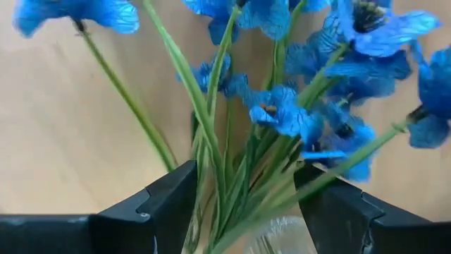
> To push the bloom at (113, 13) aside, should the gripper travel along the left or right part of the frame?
left
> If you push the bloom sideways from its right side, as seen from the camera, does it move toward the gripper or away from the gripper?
away from the gripper
